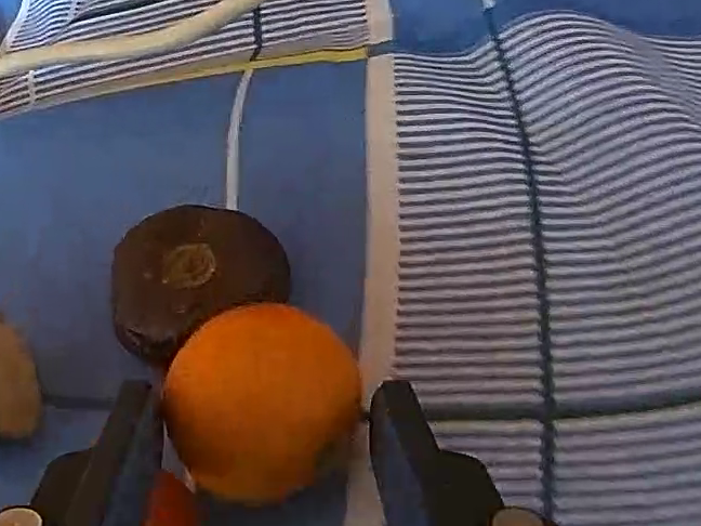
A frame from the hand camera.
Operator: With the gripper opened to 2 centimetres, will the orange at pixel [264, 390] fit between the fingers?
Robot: No.
